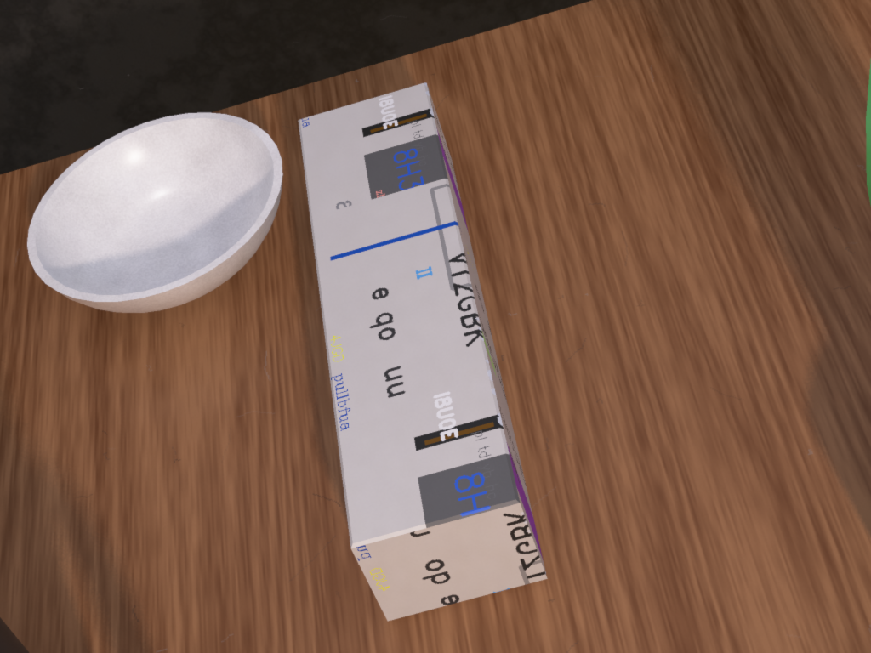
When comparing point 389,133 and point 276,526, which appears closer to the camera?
point 276,526

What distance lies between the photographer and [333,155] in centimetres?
51.7

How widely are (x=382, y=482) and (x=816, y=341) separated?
13.6cm

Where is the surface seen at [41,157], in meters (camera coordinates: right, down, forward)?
(-0.234, -0.100, 0.948)

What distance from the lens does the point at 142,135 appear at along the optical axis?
572mm

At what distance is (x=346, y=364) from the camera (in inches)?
17.79

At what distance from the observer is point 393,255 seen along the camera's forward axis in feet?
1.567

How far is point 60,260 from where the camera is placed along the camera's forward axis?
548mm

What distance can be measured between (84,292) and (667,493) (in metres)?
0.215

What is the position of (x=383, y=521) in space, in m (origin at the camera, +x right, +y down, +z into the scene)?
(-0.013, 0.050, 0.411)

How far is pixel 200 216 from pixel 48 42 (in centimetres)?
37.3

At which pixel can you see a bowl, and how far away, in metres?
[158,213], 0.572 metres

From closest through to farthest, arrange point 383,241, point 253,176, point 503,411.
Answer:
1. point 503,411
2. point 383,241
3. point 253,176

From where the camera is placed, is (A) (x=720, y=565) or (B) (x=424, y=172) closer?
(A) (x=720, y=565)

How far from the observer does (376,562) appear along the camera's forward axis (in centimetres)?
41.4

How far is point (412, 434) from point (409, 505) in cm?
2.3

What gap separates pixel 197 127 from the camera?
1.866 ft

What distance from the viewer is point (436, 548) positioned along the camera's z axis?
0.414 metres
